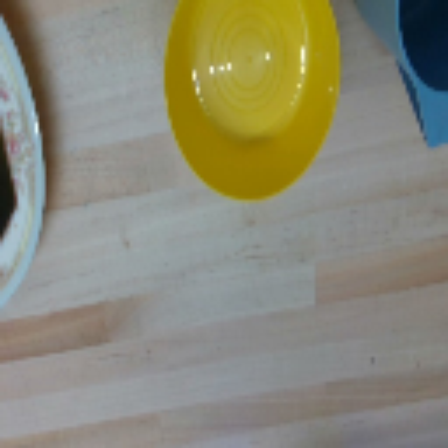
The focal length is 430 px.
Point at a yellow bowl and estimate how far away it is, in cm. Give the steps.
Location: (253, 85)
Edges: (169, 99), (334, 99)
Size in pixels = 334 − 169 = 165 px
Actual size ≈ 11.7 cm
Distance = focal length × actual size ÷ size in pixels = 430 × 11.7 ÷ 165 = 30.5 cm
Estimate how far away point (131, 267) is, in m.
0.381
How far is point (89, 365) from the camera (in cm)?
41.6
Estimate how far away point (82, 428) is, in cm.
44.4
